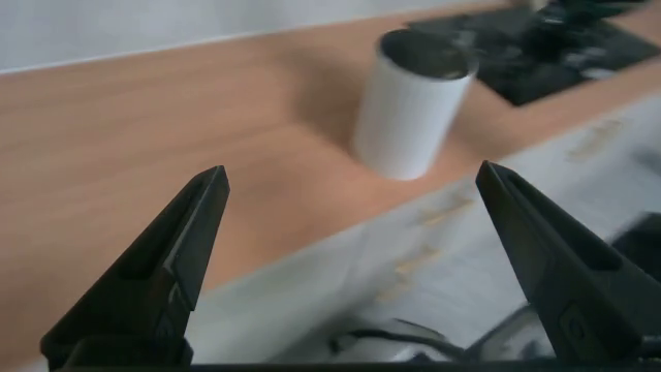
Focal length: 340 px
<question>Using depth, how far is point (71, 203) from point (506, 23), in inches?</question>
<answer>49.5 in</answer>
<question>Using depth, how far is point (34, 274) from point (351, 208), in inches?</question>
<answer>16.9 in</answer>
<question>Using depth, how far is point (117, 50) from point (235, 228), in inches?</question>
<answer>22.0 in</answer>
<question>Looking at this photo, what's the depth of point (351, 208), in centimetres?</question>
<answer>About 53.6 cm from the camera.</answer>
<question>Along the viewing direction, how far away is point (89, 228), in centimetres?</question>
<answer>It's roughly 46.4 cm from the lens.</answer>
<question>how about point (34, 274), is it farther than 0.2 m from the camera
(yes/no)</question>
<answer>yes</answer>
